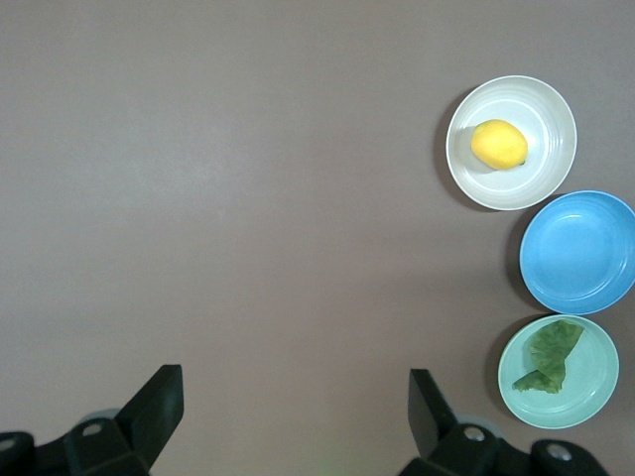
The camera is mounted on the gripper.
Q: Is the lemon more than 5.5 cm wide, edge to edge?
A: yes
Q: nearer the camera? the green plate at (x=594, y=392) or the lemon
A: the lemon
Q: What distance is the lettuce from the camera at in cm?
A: approx. 62.8 cm
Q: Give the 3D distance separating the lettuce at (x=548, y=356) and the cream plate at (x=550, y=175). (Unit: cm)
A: approx. 29.6 cm
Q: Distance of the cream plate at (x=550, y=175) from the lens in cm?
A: approx. 58.5 cm
